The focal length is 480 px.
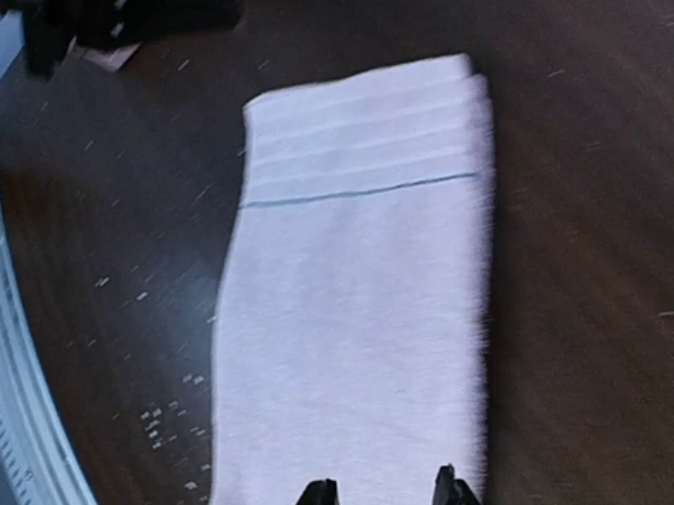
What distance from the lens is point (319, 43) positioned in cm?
31.9

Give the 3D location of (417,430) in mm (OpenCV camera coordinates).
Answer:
(41, 94, 240)

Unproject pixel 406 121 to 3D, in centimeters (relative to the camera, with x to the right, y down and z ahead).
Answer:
(4.1, -7.8, 27.6)

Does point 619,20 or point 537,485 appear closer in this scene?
point 537,485

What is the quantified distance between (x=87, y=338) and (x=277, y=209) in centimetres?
20.6

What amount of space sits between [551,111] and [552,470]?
0.193 m

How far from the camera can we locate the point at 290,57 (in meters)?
0.327

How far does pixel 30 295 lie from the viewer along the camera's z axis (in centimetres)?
41.3

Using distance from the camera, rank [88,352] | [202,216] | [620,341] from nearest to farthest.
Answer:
[620,341] < [202,216] < [88,352]

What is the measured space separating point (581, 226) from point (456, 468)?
142 millimetres

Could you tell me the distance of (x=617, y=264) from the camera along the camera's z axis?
21.4 centimetres

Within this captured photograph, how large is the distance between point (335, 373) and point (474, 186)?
0.129m

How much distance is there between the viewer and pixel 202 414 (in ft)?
0.980

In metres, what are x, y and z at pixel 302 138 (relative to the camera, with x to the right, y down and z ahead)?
(-0.023, -0.074, 0.306)

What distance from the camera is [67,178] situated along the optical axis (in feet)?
1.372

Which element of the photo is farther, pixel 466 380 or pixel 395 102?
pixel 395 102

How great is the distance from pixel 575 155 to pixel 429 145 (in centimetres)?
8.3

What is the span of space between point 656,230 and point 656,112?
0.068 metres

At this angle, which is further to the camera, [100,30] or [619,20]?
[619,20]

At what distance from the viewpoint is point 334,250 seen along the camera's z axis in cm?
28.0

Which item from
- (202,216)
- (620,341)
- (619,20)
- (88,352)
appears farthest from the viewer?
(88,352)

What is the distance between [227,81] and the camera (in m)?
0.348

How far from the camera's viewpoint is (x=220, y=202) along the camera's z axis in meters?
0.325
